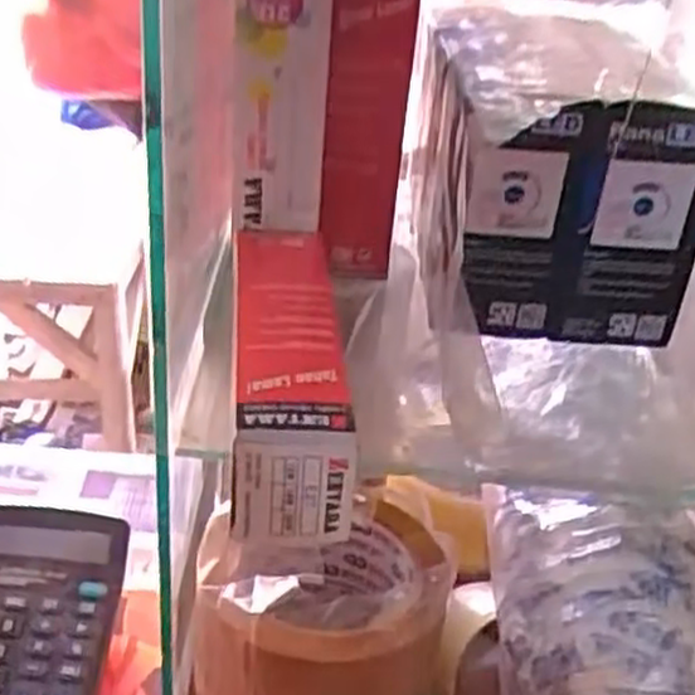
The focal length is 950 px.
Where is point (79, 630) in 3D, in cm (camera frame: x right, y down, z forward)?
(-15.8, 16.7, 54.8)

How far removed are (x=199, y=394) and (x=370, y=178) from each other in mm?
141

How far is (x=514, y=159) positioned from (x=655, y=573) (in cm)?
20.1

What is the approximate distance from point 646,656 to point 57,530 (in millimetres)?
365

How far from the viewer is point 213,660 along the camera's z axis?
16.00 inches

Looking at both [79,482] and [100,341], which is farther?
[100,341]

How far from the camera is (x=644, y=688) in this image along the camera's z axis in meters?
0.40

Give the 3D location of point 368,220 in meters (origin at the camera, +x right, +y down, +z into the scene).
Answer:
(0.010, -0.062, 0.467)

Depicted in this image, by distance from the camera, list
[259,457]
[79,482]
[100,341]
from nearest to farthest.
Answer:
[259,457], [79,482], [100,341]

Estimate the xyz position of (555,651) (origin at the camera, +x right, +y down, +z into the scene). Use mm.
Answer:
(94, 137, 428)

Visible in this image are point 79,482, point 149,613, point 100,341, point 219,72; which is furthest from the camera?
point 100,341

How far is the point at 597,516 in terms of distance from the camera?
467mm

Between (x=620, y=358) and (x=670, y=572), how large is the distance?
14.7cm

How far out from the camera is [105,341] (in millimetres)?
2396

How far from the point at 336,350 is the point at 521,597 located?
0.651 ft

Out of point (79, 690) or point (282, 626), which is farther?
point (79, 690)

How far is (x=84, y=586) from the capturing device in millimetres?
569

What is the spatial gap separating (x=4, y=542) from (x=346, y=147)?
336 millimetres

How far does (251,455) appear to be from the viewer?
0.29 meters

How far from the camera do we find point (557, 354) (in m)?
0.58

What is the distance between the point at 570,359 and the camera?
1.873 ft

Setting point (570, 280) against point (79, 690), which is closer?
point (570, 280)

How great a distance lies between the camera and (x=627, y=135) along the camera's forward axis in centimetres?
39.3
